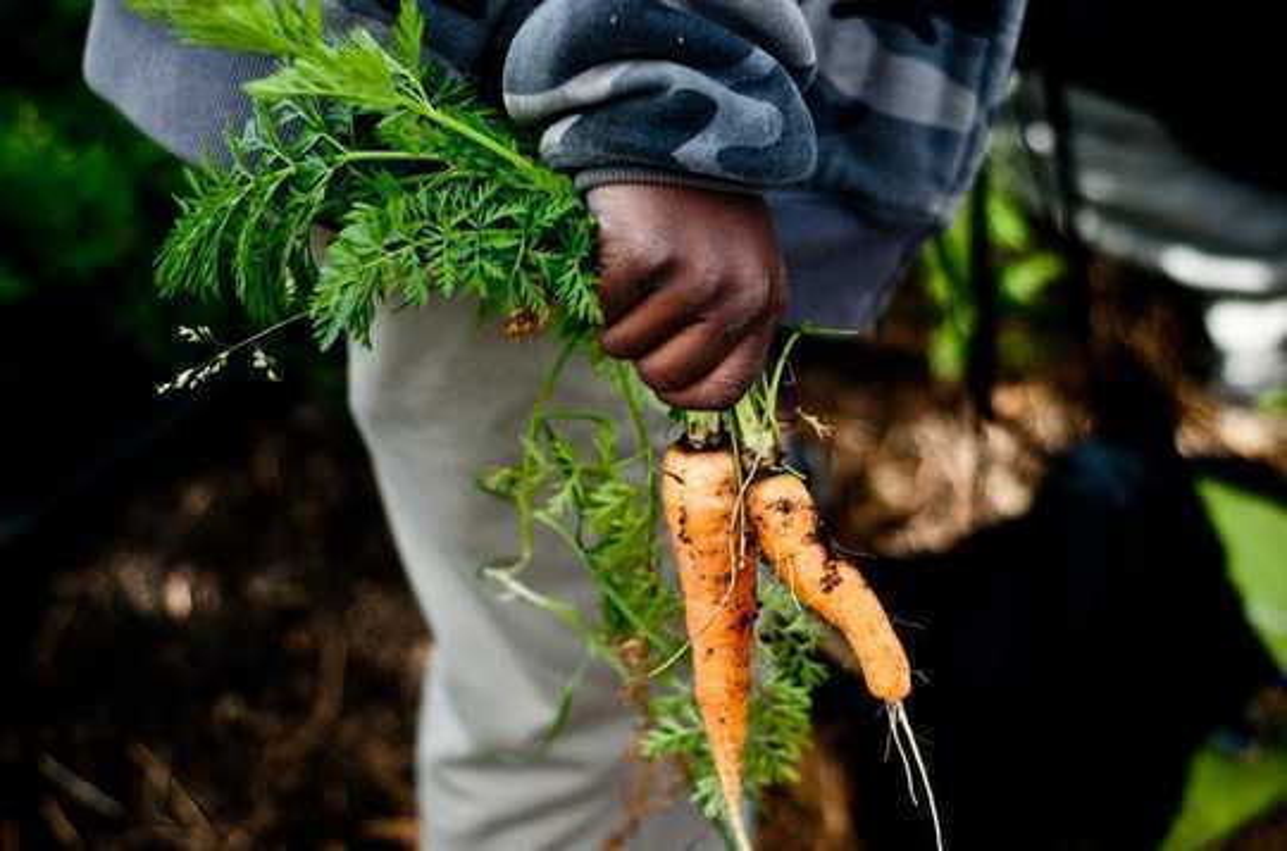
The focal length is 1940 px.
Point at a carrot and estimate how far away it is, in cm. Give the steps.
Position in the image: (716, 604)
Opposite edges: (697, 451), (744, 847)
Size in the image = √((744 − 697)² + (847 − 451)²) = 399 px
Real size ≈ 15.0 cm
Depth = focal length × real size ÷ size in the image = 1940 × 15.0 ÷ 399 = 72.9 cm
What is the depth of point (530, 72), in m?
0.630
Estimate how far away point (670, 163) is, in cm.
62.5
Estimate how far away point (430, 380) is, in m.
0.779
